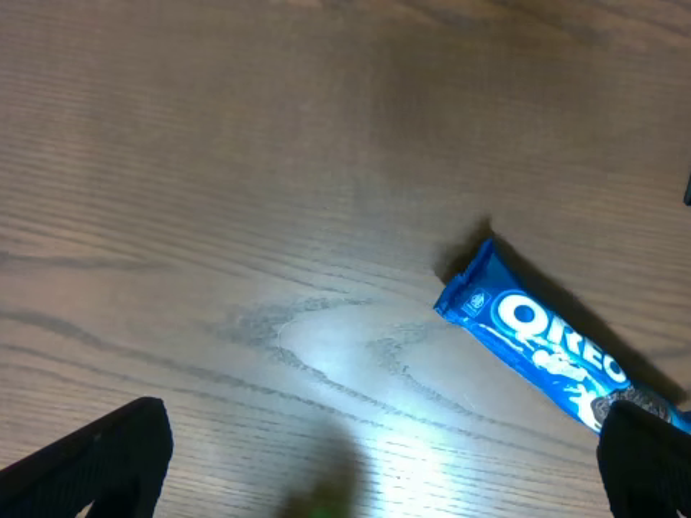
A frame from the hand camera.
depth at the Oreo pack at column 565, row 346 (cm): 25.9
the spot at pixel column 485, row 335 distance from viewpoint (cm): 27.1
the spot at pixel column 464, row 409 to the Oreo pack at column 565, row 346 dist (cm): 8.7
depth to the spot at pixel column 464, row 409 (cm): 31.2
depth reading for the spot at pixel column 618, row 246 (cm): 28.9
range the spot at pixel column 618, row 246 to the spot at pixel column 678, row 393 (cm): 10.8
the spot at pixel column 684, row 253 distance to camera (cm): 28.4
depth of the spot at pixel column 678, row 393 (cm): 29.4
